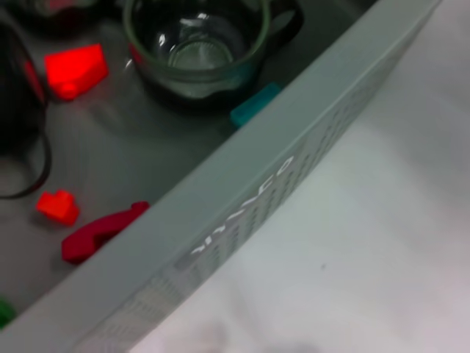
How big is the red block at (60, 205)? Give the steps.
Real size ≈ 2.1 cm
Edge pixels: (41, 196), (78, 215)
Size in the image = sqrt((78 - 41)^2 + (215 - 196)^2) = 42 px
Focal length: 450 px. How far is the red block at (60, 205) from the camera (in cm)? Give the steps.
Distance = focal length * real size / size in the image = 450 * 2.1 / 42 = 22.5 cm
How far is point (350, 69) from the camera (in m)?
0.10
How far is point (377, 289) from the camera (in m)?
0.23
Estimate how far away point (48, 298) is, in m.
0.08
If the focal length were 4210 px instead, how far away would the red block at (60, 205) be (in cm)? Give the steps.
Distance = focal length * real size / size in the image = 4210 * 2.1 / 42 = 210.5 cm
